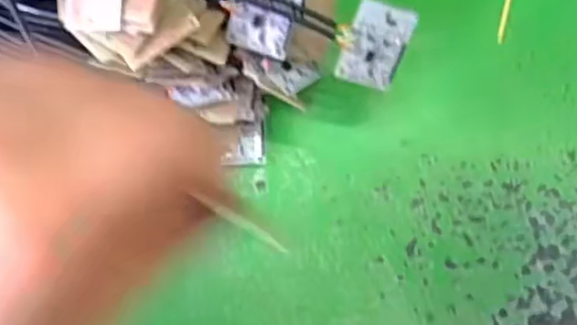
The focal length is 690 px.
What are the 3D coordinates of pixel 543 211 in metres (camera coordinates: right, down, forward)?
(0.120, 0.023, 0.325)

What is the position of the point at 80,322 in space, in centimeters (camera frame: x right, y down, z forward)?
(-5.2, 4.0, 16.8)

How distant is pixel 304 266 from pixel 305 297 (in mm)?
14

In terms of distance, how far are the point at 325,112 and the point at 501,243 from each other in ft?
0.336

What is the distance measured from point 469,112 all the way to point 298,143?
83mm

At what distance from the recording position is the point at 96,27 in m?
0.276

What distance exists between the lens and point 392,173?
0.324 meters

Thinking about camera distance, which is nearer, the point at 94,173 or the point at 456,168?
the point at 94,173

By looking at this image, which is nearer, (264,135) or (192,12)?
(192,12)

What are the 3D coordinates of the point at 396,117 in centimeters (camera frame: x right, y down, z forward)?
(5.1, -2.1, 32.8)

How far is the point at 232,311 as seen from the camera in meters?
0.308

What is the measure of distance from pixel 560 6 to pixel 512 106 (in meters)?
0.055

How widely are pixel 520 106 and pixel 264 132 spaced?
0.402ft

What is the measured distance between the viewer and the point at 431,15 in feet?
1.113

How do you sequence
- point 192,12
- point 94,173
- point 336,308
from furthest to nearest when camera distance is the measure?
point 336,308 → point 192,12 → point 94,173

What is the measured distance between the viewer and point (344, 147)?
1.064 feet

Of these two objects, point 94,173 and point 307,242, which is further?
point 307,242

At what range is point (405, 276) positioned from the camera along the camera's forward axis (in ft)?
1.034

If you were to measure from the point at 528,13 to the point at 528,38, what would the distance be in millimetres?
13

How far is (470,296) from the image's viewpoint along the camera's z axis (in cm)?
31.7

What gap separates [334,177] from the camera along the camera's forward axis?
0.321m

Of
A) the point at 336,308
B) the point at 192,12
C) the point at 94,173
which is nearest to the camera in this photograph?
the point at 94,173

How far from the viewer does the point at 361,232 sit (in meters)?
0.318
